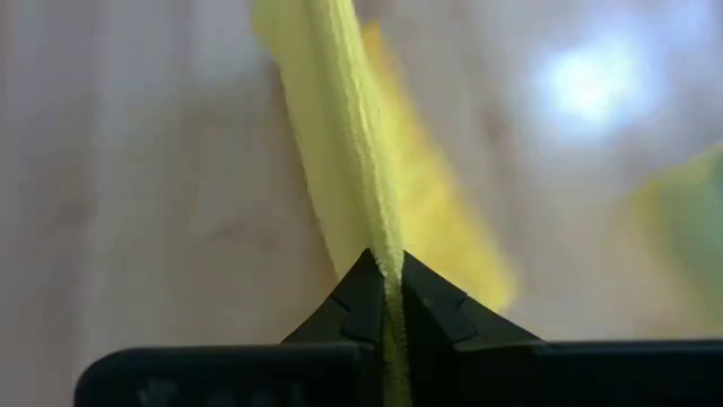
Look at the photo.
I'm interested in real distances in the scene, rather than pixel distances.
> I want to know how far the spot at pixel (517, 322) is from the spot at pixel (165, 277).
The distance is about 188 millimeters.
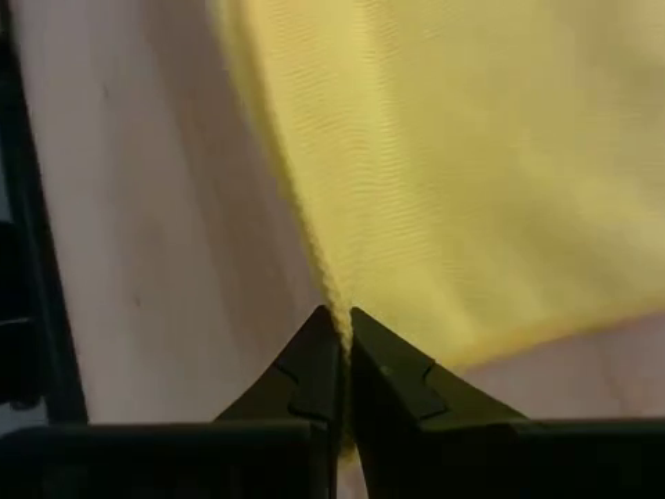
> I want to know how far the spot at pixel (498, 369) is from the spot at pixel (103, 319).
The distance is about 147 millimeters.
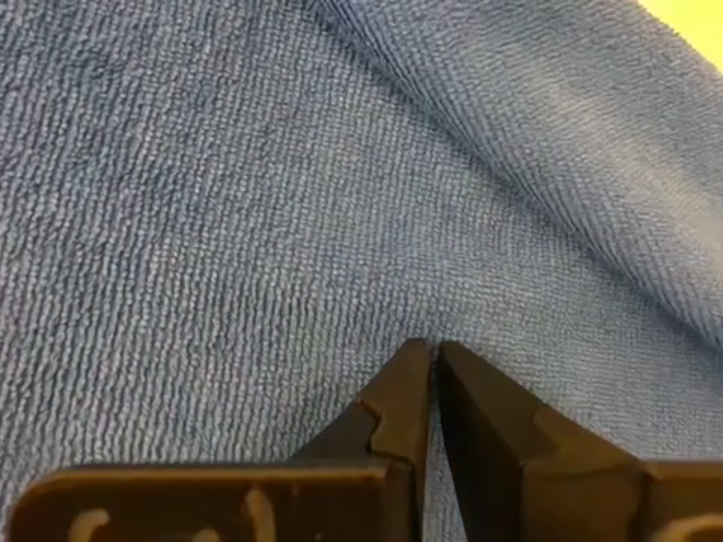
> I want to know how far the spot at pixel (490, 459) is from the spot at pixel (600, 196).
The distance is about 76 millimeters.
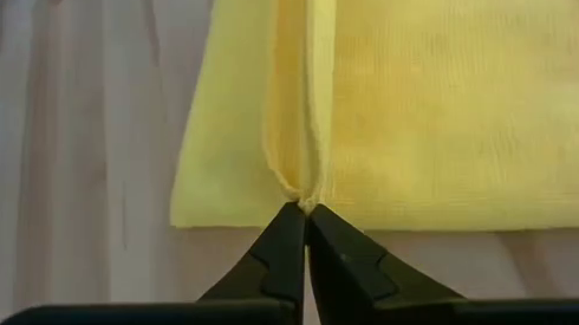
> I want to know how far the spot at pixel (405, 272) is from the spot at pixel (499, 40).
The distance is about 134 millimeters.
